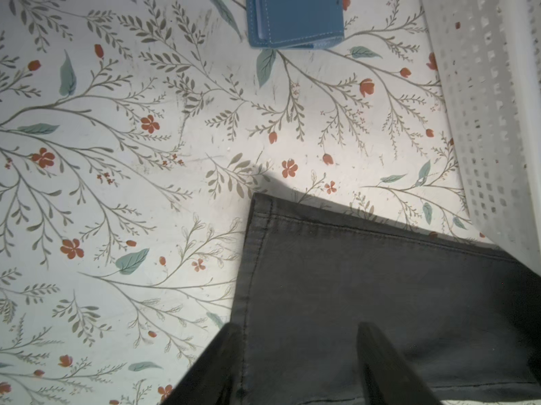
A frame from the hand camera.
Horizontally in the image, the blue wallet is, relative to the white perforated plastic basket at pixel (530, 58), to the left.
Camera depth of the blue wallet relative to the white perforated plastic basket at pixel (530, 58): farther.
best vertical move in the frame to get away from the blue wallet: down
